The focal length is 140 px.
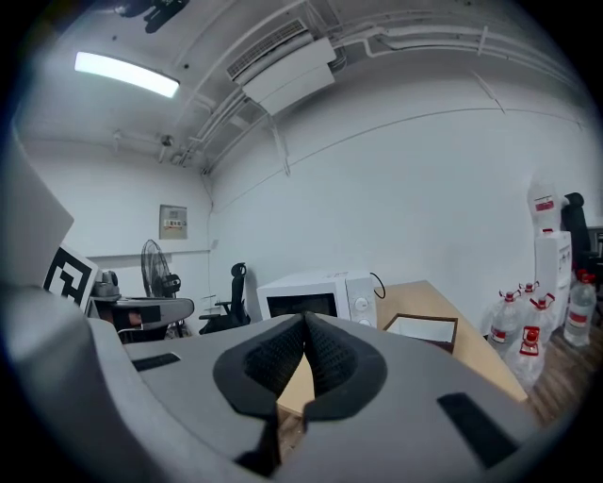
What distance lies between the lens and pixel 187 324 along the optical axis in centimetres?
177.1

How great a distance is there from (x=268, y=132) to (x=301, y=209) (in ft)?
4.688

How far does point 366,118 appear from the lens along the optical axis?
1172 millimetres

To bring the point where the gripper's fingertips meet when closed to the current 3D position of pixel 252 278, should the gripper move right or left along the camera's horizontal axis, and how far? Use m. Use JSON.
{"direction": "left", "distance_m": 0.705}

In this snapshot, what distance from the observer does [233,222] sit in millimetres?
2132

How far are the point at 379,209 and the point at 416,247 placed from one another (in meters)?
0.453

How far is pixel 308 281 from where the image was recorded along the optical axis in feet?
1.846

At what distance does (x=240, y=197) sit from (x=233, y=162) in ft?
2.610

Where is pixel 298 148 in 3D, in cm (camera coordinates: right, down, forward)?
(-6.1, -114.0, 157.5)

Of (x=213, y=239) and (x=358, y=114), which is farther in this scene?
(x=213, y=239)

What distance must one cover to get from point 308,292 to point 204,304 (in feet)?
8.308

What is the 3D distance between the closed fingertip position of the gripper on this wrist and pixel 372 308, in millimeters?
417

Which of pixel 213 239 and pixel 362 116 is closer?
pixel 362 116

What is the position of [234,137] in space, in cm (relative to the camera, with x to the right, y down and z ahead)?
(-120.5, -182.4, 203.7)

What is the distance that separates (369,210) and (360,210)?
0.085 meters

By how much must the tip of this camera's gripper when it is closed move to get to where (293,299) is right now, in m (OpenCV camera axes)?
(-0.031, 0.171, 0.425)

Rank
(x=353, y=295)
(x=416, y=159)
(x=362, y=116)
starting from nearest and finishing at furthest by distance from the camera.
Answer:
1. (x=353, y=295)
2. (x=416, y=159)
3. (x=362, y=116)

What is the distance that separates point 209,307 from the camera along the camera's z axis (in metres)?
2.158

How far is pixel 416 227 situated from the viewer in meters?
1.003

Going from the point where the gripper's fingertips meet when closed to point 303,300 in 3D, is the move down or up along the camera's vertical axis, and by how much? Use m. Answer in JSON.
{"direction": "down", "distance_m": 0.167}

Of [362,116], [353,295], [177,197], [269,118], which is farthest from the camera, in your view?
[177,197]

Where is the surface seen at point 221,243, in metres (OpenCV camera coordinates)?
(-1.398, 0.037, 2.275)

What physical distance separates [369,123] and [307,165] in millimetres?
819

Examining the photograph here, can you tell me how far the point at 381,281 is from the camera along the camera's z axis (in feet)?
3.727

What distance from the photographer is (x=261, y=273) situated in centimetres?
181.5

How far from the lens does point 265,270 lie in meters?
1.783

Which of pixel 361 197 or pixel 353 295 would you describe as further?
pixel 361 197
